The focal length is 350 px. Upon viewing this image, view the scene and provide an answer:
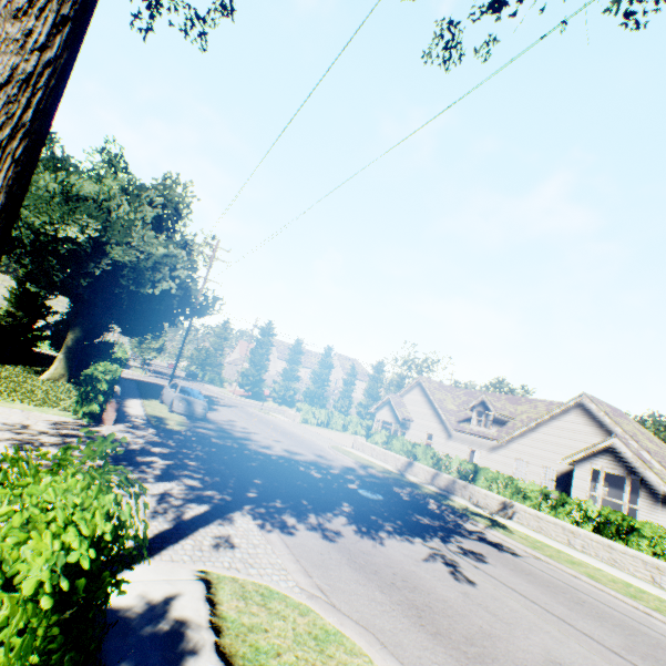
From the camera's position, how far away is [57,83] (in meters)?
2.66

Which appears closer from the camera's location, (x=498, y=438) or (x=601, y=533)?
(x=601, y=533)

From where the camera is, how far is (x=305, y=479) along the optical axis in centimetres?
1298

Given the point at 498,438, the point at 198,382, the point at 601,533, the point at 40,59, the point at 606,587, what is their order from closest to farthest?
the point at 40,59, the point at 606,587, the point at 601,533, the point at 498,438, the point at 198,382

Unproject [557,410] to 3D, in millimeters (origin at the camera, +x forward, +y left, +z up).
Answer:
(24256, -15474, -5364)

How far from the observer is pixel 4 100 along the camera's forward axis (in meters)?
2.42

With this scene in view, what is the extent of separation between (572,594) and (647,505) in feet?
48.0

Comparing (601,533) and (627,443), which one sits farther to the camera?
(627,443)

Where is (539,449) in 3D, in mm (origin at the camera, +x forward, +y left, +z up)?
(24821, -14541, -8236)

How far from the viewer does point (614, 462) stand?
20.1 m

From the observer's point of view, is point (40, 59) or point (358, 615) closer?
point (40, 59)

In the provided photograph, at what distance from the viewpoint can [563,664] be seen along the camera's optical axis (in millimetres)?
5496

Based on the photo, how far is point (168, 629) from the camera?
3.93 metres

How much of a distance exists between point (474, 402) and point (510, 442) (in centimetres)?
432

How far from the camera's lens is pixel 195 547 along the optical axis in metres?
5.94

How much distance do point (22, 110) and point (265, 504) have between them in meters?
8.91

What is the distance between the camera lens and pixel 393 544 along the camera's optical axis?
28.5ft

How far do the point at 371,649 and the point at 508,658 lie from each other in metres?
2.43

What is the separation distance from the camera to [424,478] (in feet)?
65.0

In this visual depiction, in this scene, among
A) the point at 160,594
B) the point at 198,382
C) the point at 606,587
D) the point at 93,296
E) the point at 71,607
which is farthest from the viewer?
the point at 198,382

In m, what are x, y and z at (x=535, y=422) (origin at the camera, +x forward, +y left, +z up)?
(25.20, -14.50, -6.45)

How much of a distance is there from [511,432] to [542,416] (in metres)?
2.60

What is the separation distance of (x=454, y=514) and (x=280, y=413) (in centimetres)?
2834
